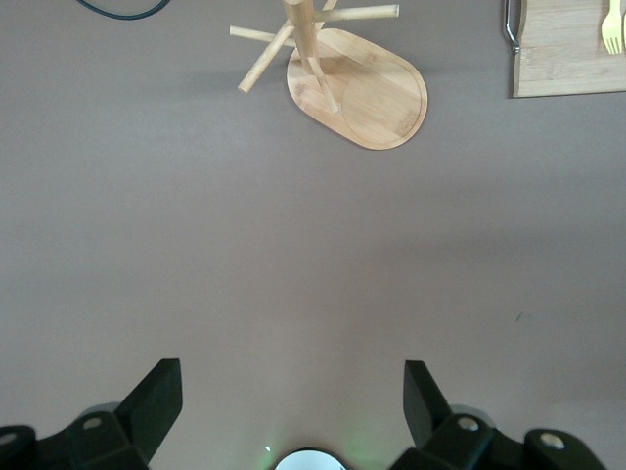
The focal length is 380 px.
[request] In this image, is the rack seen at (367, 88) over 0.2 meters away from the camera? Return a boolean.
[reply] True
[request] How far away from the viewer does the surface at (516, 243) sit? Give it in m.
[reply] 0.620 meters.
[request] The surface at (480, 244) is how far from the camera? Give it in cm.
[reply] 62.2 centimeters.
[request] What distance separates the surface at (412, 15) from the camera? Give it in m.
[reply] 0.549 meters.
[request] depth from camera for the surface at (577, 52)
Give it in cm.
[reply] 53.9 centimeters.
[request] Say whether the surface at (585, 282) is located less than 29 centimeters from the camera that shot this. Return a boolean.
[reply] False
